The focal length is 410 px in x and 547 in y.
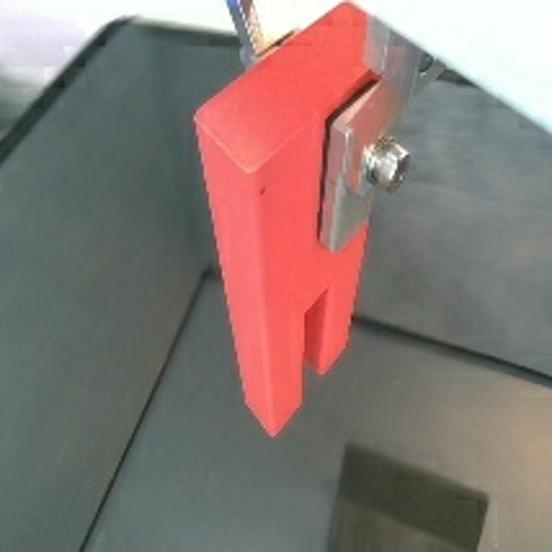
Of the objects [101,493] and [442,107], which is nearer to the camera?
[101,493]

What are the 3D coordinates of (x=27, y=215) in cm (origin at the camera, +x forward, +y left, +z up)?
(37.7, 23.2, 4.2)

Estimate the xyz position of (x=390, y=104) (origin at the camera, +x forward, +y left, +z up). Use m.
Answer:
(0.121, -0.035, 0.039)

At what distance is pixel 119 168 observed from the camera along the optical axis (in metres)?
0.446

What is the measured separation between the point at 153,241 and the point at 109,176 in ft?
0.226

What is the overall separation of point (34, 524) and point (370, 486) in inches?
11.28

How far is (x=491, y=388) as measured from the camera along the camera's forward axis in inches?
16.00

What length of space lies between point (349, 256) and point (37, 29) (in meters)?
0.825

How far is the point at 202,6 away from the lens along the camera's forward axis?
0.634 meters

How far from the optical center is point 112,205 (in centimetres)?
43.4

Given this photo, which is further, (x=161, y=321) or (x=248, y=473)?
(x=161, y=321)

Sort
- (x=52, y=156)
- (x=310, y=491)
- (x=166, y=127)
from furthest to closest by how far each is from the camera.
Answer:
(x=166, y=127) > (x=52, y=156) > (x=310, y=491)

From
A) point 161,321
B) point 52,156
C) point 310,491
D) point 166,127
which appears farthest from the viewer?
point 166,127

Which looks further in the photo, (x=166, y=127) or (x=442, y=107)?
(x=166, y=127)

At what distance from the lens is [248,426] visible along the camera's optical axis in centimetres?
40.9

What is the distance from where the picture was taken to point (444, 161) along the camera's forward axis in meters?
0.412

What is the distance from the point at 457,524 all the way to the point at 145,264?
0.359 metres

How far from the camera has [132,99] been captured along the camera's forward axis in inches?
18.57

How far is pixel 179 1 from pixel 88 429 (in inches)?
20.09

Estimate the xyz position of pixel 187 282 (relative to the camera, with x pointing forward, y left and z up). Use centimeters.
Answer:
(48.2, 10.5, -0.6)

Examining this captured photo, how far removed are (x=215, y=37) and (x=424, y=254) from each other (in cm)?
30.6

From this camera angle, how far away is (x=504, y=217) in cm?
39.8

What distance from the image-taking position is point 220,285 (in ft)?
1.630
